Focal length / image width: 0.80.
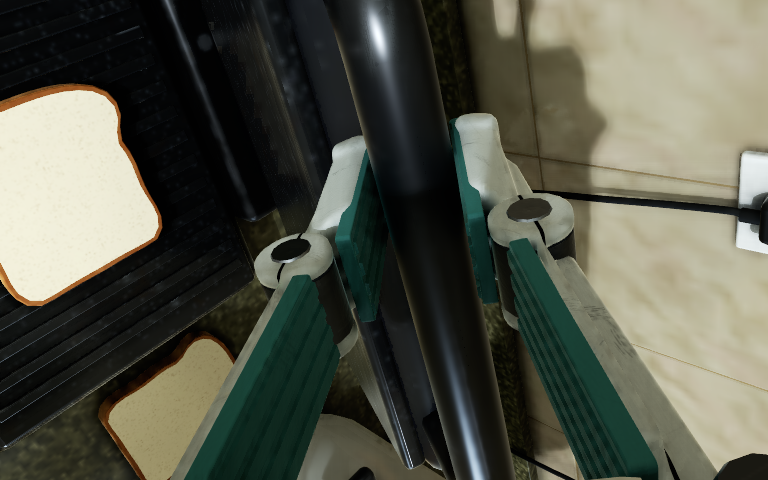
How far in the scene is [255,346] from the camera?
10.8 cm

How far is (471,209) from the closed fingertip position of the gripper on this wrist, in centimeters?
4.2

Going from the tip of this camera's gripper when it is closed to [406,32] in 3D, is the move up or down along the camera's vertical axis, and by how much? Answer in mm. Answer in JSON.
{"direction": "up", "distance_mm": 33}

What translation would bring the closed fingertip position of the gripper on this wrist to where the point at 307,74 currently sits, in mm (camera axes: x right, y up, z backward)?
(-36, 42, -39)

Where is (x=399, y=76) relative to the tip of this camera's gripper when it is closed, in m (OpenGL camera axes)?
(-0.006, 0.024, 0.029)

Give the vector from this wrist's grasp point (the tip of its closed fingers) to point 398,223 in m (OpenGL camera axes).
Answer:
(-0.006, -0.009, 0.007)

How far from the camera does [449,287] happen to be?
173 millimetres

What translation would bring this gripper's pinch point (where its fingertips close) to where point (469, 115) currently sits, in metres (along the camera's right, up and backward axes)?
(0.014, 0.021, -0.002)

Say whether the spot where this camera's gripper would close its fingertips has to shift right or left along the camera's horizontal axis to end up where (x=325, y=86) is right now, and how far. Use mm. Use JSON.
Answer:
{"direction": "left", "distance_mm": 29}

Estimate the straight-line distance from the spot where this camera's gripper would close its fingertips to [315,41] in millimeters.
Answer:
66

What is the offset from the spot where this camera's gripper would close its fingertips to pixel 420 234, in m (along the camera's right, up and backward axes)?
(0.000, -0.012, 0.008)

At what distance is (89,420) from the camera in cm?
49.0

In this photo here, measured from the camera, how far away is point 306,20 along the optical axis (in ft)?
0.645

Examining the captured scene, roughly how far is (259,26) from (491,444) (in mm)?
157

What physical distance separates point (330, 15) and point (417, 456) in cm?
22.9

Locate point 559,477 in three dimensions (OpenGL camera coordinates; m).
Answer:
(0.248, -0.336, -0.880)

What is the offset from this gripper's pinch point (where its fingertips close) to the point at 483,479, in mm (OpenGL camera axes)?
(24, -96, -43)

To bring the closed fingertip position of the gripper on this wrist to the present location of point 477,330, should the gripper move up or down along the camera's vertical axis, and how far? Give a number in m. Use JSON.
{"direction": "down", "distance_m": 0.041}

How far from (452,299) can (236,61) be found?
196 mm

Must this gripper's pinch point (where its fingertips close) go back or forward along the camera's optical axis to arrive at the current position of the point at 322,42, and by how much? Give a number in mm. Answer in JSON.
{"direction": "forward", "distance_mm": 28}
